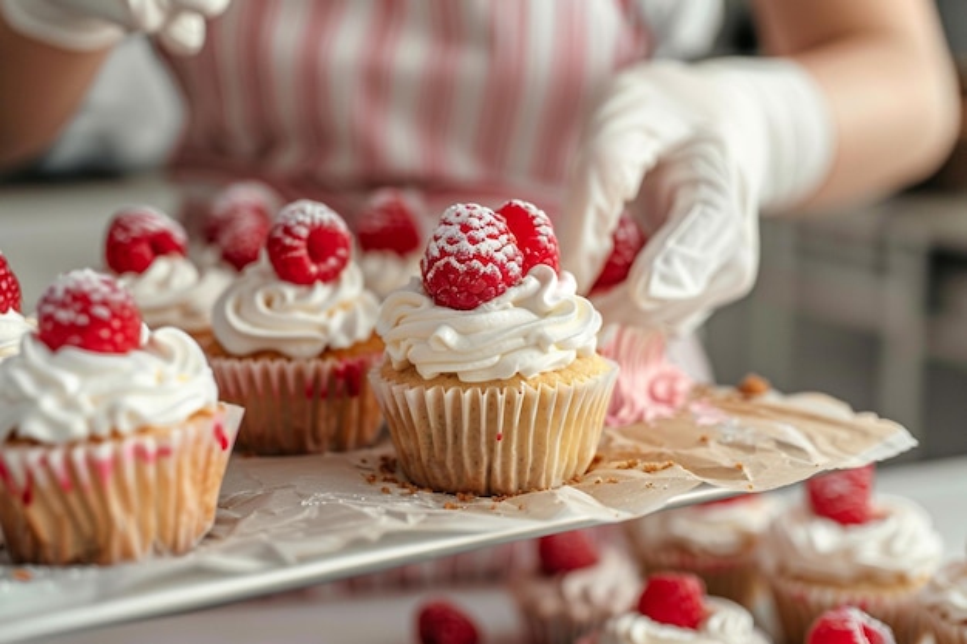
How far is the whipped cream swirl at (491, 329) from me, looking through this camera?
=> From the viewpoint of this photo, the whipped cream swirl at (491, 329) is 0.552 meters away.
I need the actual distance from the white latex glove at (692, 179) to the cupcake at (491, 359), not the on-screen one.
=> The distance of the white latex glove at (692, 179) from the cupcake at (491, 359) is about 0.116 meters.
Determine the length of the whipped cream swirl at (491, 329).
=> Along its longest axis, the whipped cream swirl at (491, 329) measures 0.063 meters.
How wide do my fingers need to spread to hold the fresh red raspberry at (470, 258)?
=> The span of the fresh red raspberry at (470, 258) from edge to edge is 0.028 meters.
